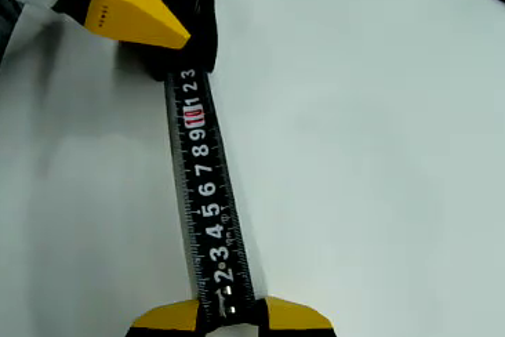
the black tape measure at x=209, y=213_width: 1 inch
